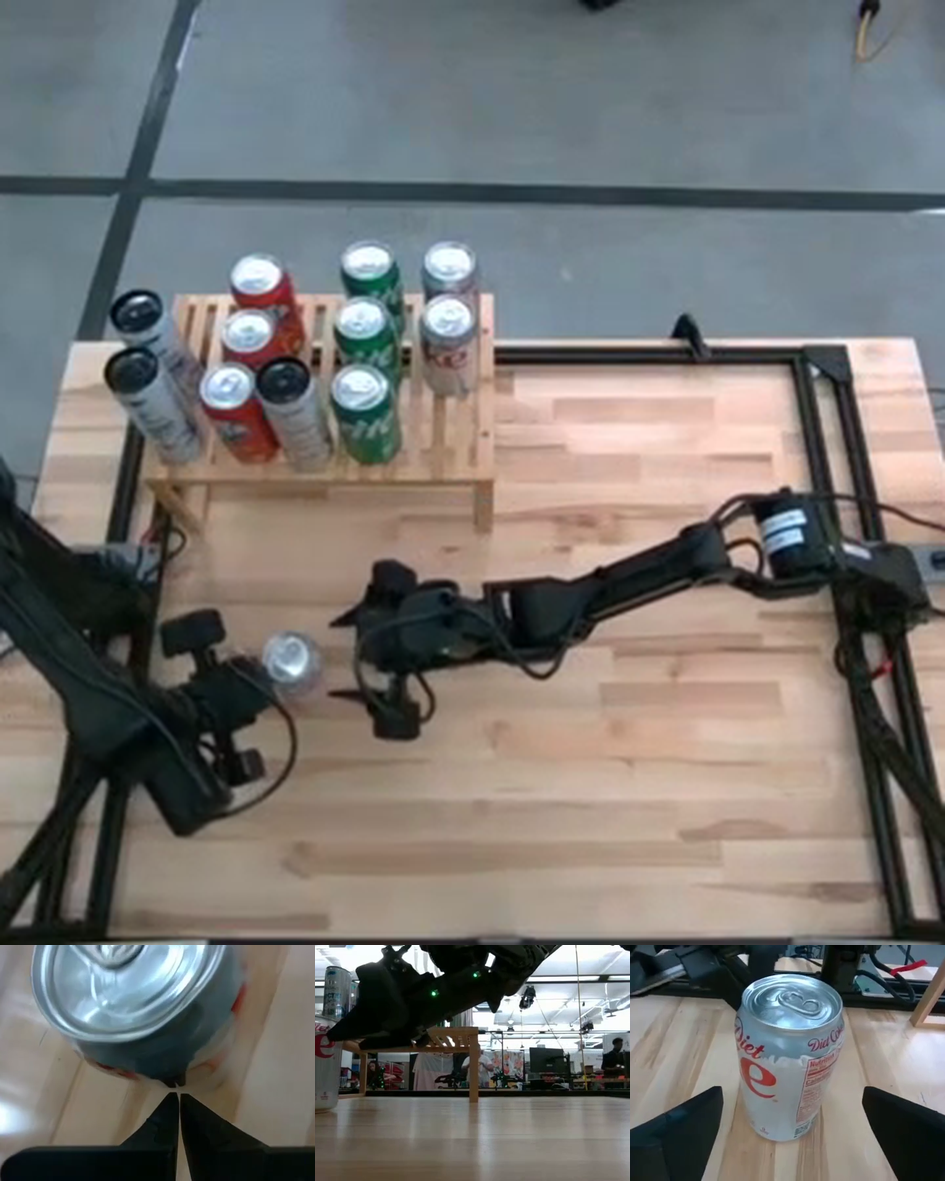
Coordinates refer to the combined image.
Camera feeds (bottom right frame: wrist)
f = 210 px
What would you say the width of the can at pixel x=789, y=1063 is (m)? I'd estimate 0.057 m.
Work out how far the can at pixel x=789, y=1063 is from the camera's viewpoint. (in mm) Approximately 111 mm.
